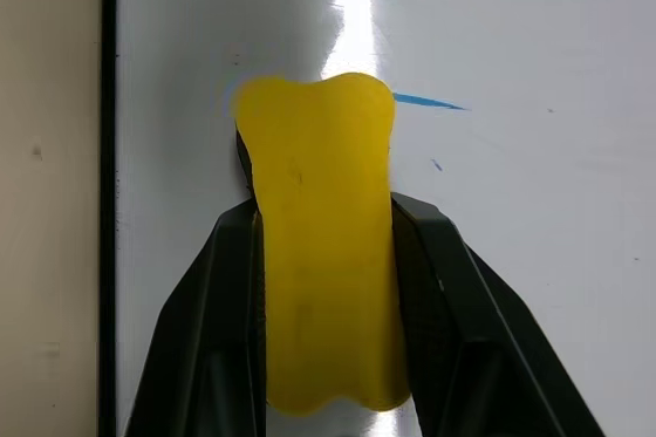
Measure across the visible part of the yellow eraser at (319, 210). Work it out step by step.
Physical size ≈ 5.9 cm
Edges: (312, 83), (330, 402)
Size in pixels = √((330 - 312)² + (402 - 83)²) = 320 px
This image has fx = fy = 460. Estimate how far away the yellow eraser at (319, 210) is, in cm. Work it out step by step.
Distance from the camera = focal length × physical size / size in pixels = 460 × 5.9 / 320 = 8.5 cm
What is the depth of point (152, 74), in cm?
12.1
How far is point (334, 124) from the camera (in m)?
0.091
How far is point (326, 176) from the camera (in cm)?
8.8
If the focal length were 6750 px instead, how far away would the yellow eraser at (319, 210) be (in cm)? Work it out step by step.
Distance from the camera = focal length × physical size / size in pixels = 6750 × 5.9 / 320 = 124.5 cm
